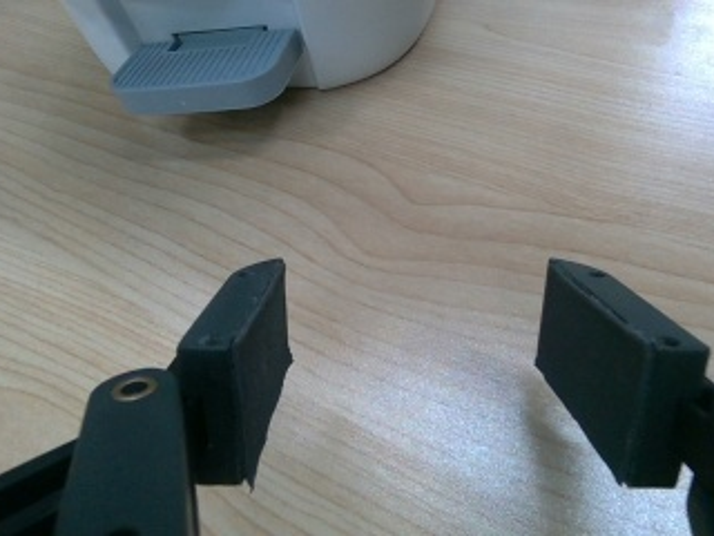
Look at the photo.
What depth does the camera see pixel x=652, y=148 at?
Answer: 15.9 centimetres
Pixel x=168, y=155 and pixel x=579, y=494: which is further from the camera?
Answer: Pixel x=168, y=155
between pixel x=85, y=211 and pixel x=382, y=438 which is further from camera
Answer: Pixel x=85, y=211
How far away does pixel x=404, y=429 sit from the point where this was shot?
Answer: 12.0 centimetres
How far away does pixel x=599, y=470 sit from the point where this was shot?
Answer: 10.7 centimetres
